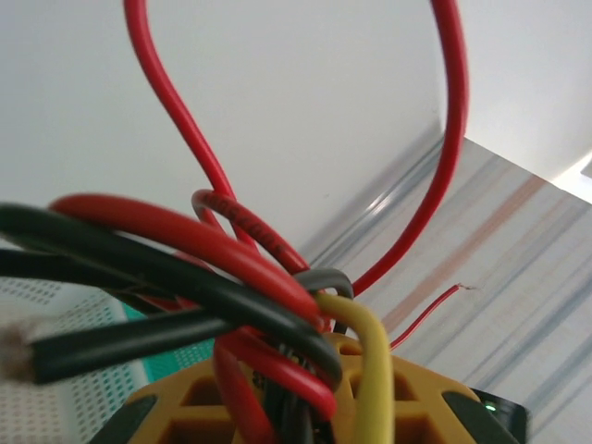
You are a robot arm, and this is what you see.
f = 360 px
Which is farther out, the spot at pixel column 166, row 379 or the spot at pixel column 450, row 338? The spot at pixel column 450, row 338 is more distant.
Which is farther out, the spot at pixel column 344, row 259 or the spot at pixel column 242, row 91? The spot at pixel column 344, row 259, I'd say.
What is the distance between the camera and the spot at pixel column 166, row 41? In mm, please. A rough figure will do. About 546 millimetres from the camera.
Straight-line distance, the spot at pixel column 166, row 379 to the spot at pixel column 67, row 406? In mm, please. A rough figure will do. I'd say 537 millimetres.
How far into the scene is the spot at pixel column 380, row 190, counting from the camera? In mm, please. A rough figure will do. Maybe 1064 millimetres.
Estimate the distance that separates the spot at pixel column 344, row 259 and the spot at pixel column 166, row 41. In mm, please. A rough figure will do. roughly 683 millimetres
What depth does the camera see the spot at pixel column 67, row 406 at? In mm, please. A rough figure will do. 475 millimetres from the camera.
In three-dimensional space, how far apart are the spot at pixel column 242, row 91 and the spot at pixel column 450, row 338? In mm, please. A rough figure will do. Best guess: 685 millimetres.
